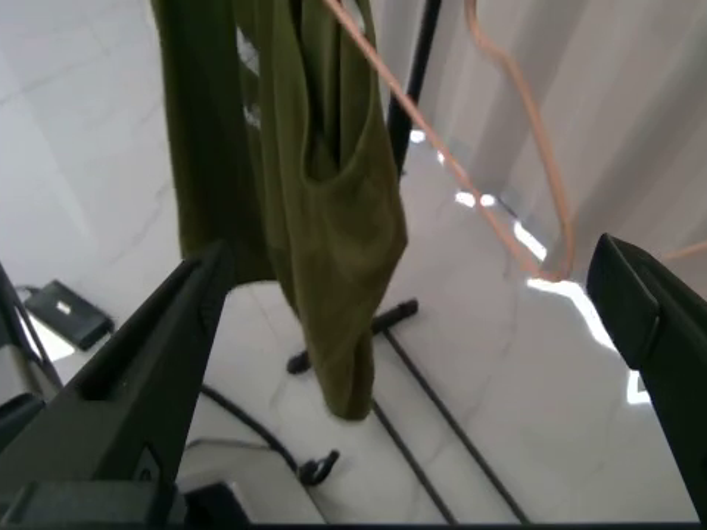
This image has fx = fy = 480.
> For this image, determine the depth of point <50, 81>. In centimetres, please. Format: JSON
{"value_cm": 171.3}
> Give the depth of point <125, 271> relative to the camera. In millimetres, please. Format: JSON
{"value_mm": 1292}
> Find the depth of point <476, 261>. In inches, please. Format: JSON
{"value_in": 58.7}
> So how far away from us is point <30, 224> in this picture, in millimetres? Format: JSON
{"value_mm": 1346}
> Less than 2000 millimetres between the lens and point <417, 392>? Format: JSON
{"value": true}
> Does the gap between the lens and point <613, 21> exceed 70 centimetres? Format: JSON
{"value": true}
